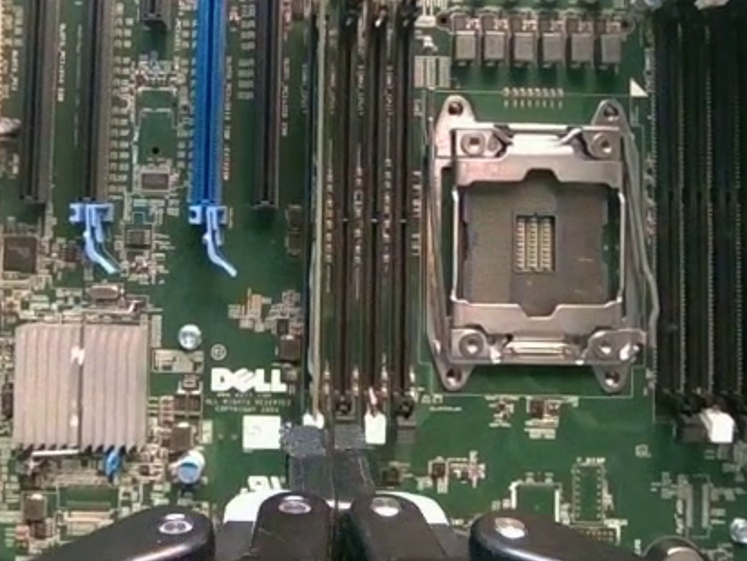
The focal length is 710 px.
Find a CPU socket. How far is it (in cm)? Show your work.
Pixel: (529, 261)
Edge pixels: (535, 125), (535, 364)
Size in pixels = 364 - 125 = 239 px
Physical size ≈ 8.4 cm
Depth = focal length * physical size / size in pixels = 710 * 8.4 / 239 = 25.0 cm
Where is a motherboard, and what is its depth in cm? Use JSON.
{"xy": [359, 134], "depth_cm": 25.6}
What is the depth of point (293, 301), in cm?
25.4
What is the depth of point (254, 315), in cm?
25.4
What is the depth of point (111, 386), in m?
0.244
